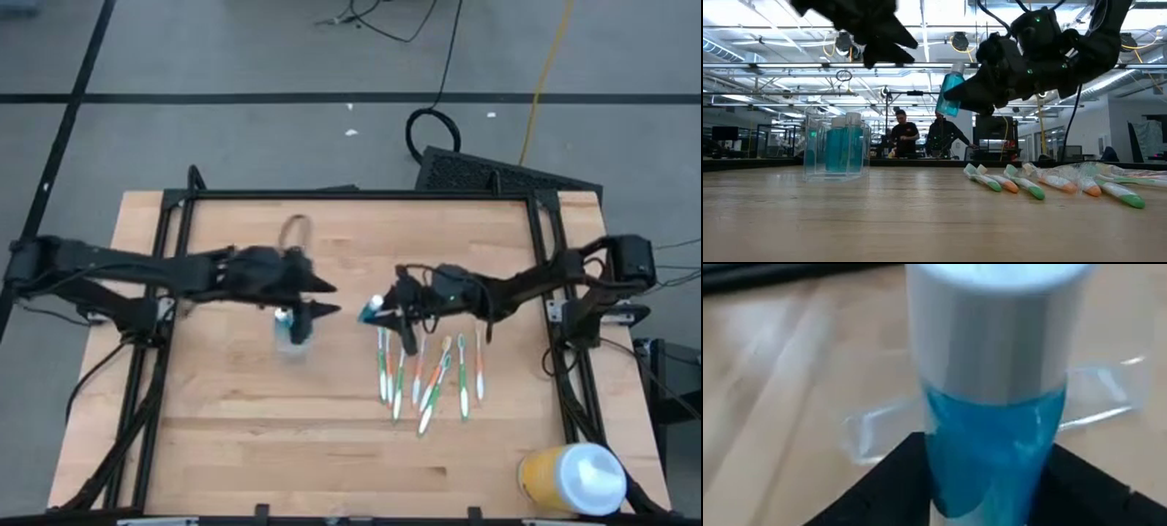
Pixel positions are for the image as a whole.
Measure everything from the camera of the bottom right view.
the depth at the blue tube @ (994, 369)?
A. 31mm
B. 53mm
B.

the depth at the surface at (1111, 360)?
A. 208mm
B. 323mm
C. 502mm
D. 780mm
B.

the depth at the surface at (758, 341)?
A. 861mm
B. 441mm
B.

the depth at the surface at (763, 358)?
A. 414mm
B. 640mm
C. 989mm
A.

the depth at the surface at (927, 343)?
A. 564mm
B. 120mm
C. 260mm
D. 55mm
D.

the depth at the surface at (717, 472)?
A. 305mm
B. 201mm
A.

